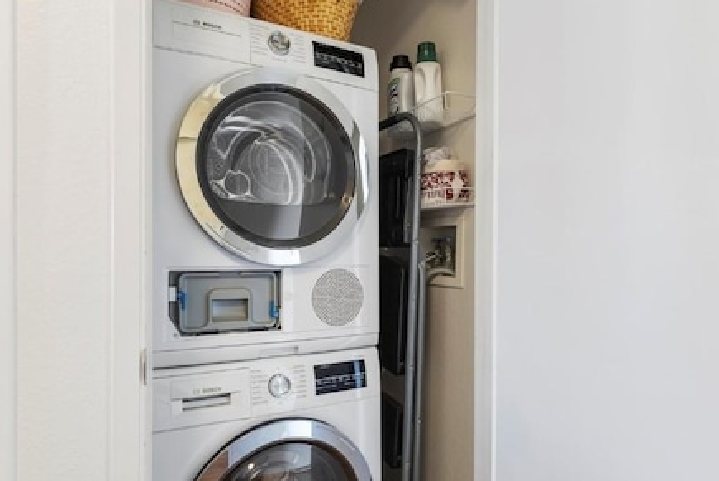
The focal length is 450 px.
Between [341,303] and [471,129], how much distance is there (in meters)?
0.60

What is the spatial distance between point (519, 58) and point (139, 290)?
77 cm

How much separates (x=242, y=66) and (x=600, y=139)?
81cm

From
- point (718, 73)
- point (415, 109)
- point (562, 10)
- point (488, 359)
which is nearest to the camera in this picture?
point (718, 73)

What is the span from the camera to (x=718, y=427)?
522 mm

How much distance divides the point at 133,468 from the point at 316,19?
1137 millimetres

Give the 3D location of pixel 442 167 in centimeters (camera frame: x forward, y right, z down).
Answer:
(126, 23, -20)

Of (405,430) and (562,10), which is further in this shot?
(405,430)

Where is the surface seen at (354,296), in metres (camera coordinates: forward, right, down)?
(1.21, -0.01, 0.15)

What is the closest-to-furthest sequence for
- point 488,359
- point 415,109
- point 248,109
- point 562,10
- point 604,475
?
1. point 604,475
2. point 562,10
3. point 488,359
4. point 248,109
5. point 415,109

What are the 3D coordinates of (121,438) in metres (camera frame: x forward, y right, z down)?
(0.59, -0.31, 0.26)

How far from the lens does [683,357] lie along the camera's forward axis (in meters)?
0.56

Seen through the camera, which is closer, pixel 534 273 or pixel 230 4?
pixel 534 273

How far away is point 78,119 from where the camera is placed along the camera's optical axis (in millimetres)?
591

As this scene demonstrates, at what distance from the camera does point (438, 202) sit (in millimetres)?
1252

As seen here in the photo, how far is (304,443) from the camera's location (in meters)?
1.11

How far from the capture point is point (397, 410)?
1.38m

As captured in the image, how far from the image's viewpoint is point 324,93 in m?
1.19

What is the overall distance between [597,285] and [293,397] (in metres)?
0.75

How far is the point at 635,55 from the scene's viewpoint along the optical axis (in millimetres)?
647

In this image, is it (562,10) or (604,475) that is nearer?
(604,475)

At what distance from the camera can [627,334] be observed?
0.64m

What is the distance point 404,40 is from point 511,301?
116 centimetres
